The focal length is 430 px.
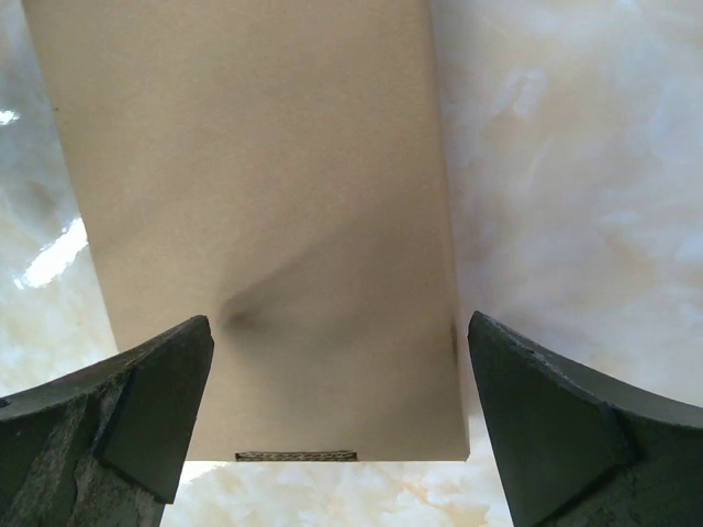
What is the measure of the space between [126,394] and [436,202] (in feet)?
0.31

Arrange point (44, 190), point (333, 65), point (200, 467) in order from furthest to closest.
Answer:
point (200, 467) > point (44, 190) > point (333, 65)

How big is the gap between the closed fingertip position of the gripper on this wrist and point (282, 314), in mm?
21

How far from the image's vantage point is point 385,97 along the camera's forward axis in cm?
12.6

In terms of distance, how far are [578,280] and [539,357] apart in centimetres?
6.3

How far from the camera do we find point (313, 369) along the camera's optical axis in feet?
0.51

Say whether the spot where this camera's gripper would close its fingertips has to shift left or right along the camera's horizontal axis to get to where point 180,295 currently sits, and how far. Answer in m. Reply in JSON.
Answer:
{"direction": "left", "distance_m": 0.059}

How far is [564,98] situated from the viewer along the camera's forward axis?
5.55 inches

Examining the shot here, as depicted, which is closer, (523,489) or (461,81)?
(523,489)

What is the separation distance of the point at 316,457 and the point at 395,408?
39mm

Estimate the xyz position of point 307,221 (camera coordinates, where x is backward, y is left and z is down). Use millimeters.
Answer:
(-141, 14, -15)

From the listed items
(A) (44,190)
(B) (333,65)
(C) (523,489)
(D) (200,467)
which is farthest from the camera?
(D) (200,467)

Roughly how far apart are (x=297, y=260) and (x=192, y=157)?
0.05 metres

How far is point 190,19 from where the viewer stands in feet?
0.43

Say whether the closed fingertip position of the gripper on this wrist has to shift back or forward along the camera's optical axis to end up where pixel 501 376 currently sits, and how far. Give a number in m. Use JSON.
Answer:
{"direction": "back", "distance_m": 0.028}

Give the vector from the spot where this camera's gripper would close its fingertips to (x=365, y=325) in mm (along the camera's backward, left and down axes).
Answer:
(3, -8, 0)

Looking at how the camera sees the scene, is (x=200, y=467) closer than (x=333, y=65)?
No

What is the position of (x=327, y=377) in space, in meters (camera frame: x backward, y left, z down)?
(-0.154, 0.008, 0.039)

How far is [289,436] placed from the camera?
164mm

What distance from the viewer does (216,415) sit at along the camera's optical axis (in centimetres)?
16.7

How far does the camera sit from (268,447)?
0.17 metres

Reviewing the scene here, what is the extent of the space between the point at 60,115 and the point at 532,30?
0.16 m

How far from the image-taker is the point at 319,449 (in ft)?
0.53

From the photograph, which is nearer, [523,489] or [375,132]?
[523,489]

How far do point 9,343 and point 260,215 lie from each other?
0.22 metres

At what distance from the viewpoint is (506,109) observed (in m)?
0.15

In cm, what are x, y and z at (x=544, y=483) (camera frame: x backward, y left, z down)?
(-9.5, -4.3, 4.8)
